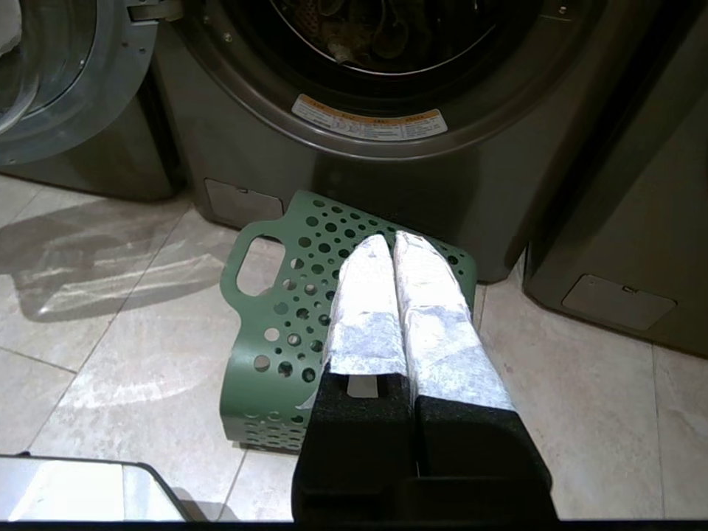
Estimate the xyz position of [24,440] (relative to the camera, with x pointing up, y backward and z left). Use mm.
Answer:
(-288, -775, 542)

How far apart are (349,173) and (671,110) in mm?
467

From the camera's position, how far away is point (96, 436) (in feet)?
2.58

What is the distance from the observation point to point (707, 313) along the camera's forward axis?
0.81 meters

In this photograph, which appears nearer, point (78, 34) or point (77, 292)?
point (78, 34)

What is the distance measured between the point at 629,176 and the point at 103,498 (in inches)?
30.83

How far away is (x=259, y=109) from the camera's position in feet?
2.53

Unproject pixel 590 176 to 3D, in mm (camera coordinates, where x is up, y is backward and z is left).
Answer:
(135, -721, -360)

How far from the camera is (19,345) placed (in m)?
0.87

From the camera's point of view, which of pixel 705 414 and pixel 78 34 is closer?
pixel 78 34

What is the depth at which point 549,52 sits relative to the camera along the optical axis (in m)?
0.61

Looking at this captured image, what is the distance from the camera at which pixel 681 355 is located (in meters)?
0.93

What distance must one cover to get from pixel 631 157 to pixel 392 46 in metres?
0.45

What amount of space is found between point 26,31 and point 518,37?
592 mm

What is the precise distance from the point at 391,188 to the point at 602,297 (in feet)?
1.44

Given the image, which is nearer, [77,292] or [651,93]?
[651,93]

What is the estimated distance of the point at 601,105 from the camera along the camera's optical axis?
2.126ft

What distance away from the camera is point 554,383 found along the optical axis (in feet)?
2.91

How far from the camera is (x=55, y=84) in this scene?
616mm

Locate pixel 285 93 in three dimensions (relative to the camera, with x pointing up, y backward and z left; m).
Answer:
(0.277, -0.766, 0.109)

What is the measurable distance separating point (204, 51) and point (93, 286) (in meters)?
0.52
